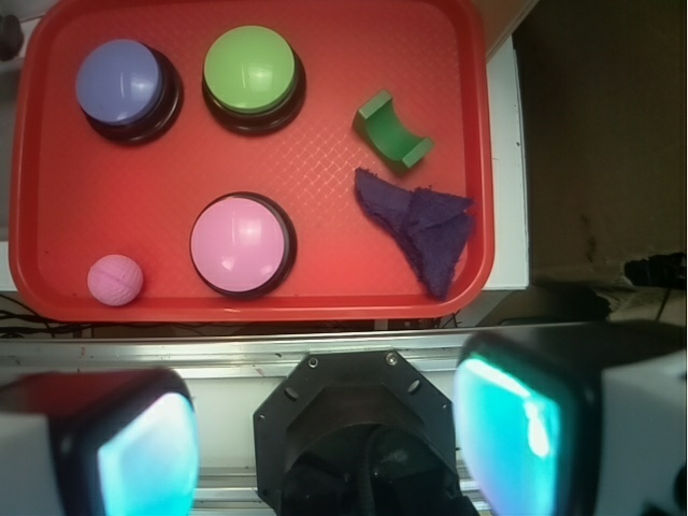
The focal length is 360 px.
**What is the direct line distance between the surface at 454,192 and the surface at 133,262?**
0.277 m

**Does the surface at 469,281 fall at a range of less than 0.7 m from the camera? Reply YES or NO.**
YES

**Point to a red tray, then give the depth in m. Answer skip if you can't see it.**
43,290, 0.288 m

